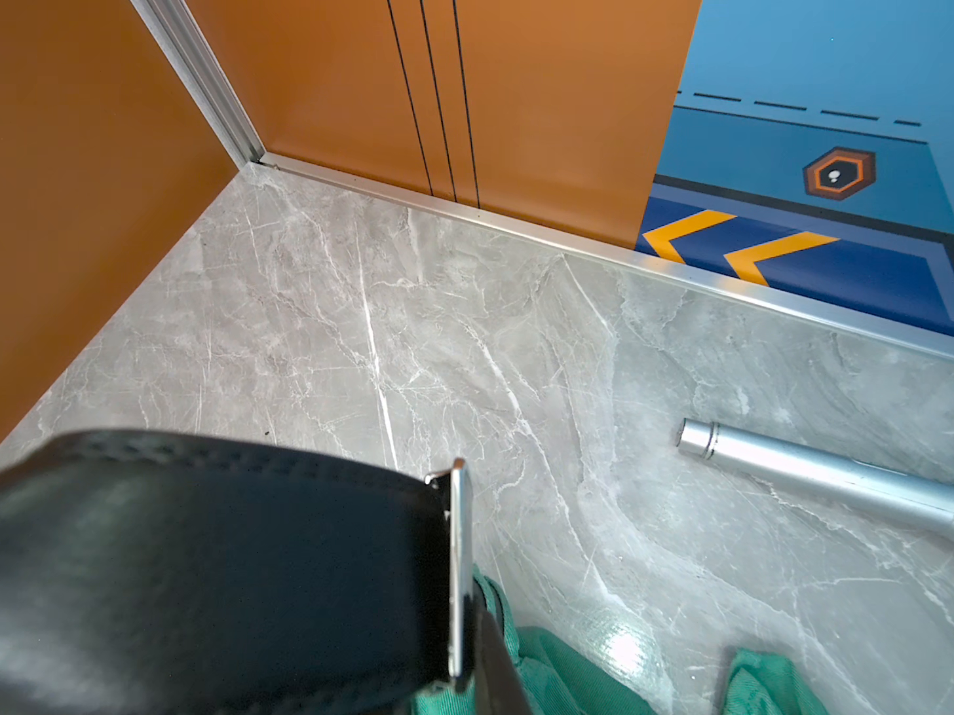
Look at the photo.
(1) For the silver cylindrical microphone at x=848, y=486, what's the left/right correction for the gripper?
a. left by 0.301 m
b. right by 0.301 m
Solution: b
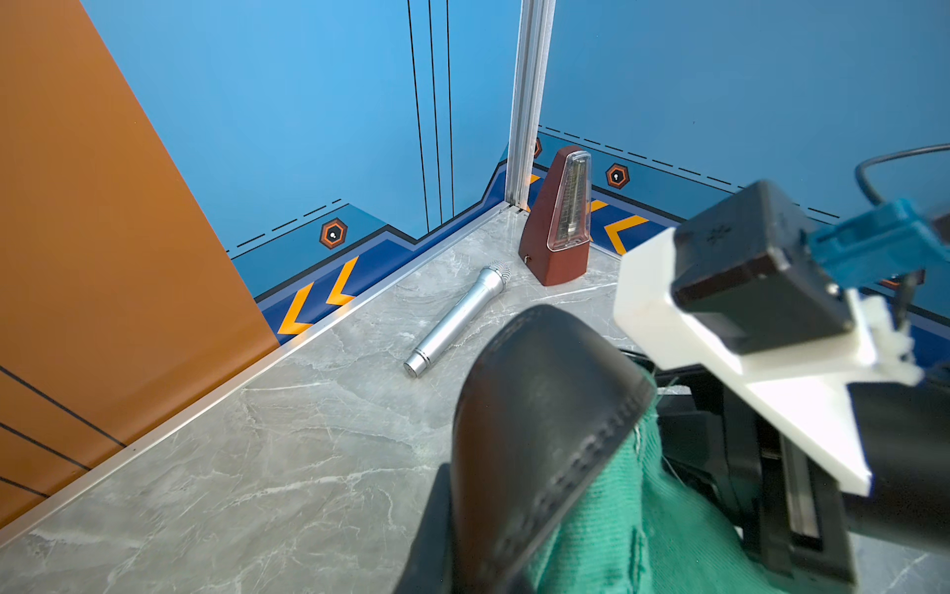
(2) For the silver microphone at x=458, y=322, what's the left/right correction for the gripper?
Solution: left by 0.010 m
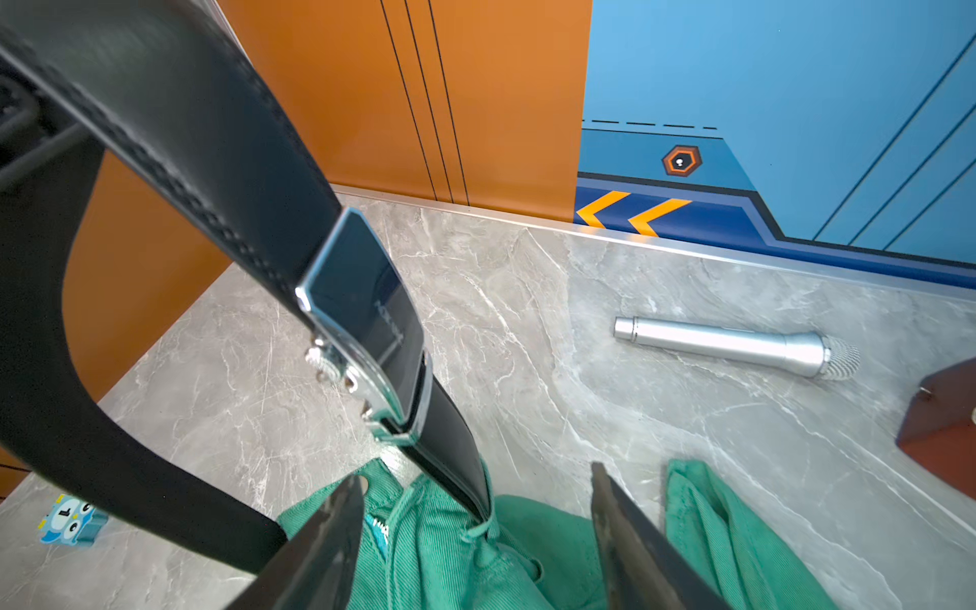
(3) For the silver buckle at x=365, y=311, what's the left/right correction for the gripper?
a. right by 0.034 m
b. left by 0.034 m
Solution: b
